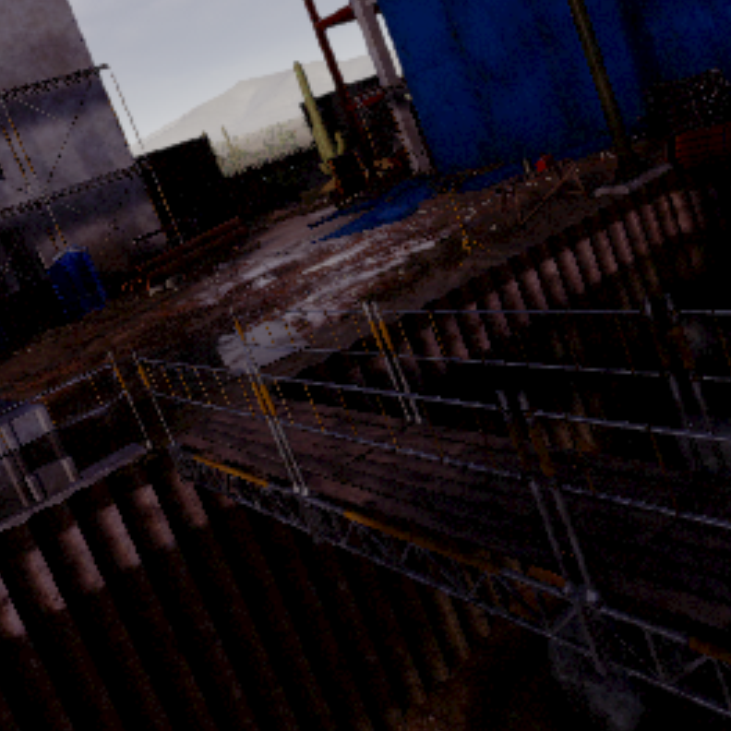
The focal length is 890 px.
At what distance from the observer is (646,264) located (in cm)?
1740

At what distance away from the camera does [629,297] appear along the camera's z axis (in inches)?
683

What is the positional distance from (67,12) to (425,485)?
32.4 m

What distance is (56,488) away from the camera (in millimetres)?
12610

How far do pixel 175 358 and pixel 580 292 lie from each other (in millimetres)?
8162

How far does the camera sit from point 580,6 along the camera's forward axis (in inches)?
674

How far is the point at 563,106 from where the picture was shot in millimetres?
26973

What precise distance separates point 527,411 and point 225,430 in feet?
24.4

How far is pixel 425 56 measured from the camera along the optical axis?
31.4 m

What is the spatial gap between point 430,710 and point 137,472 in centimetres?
621

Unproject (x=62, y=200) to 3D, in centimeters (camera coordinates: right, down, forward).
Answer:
(-1143, -649, 3476)

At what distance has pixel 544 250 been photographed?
52.5 feet

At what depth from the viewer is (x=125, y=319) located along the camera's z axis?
27.4m

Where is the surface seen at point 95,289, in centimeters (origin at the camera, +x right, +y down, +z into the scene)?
(-966, -299, 3346)

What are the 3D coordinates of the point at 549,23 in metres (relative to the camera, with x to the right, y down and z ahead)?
(5.70, -10.61, 25.78)

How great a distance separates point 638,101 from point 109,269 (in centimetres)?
2152

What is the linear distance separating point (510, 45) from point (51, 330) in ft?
57.4

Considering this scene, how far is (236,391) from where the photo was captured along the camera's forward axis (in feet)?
46.6
